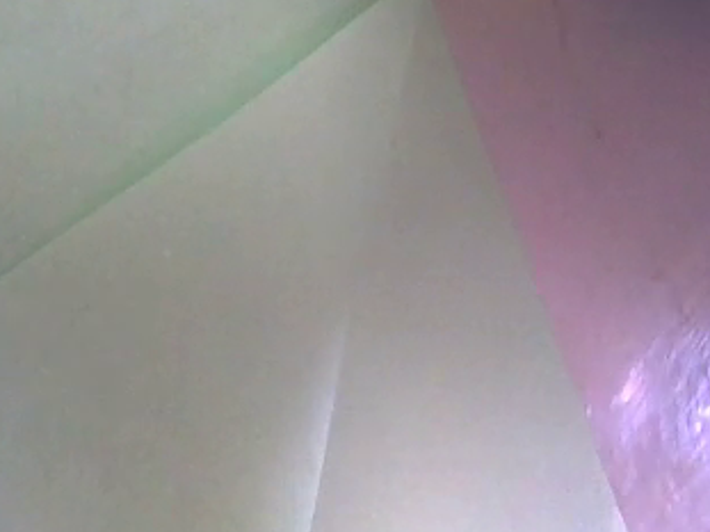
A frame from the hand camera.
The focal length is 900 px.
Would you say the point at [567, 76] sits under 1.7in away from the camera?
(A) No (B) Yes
(A)
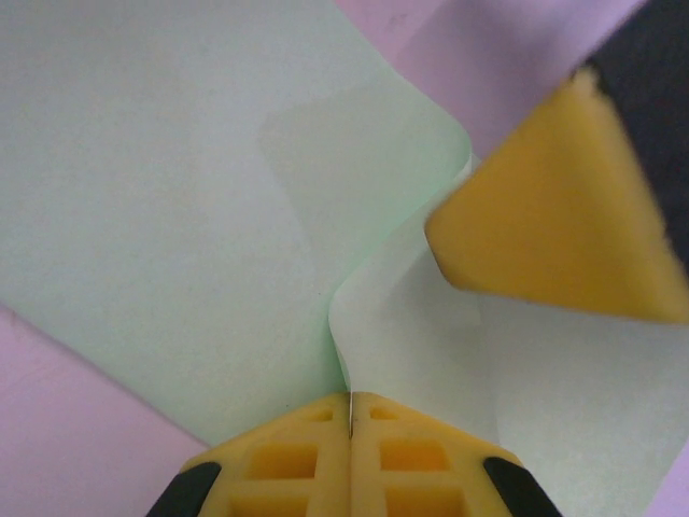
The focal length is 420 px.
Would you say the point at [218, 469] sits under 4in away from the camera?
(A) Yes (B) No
(A)
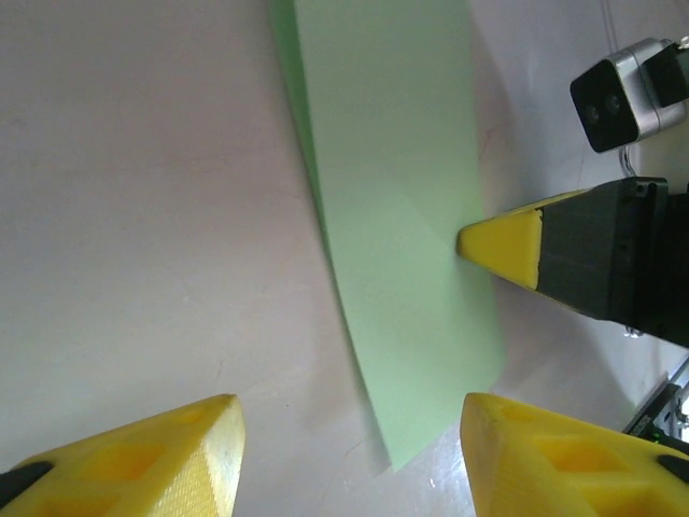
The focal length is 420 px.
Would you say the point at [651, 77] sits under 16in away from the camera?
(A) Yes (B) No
(A)
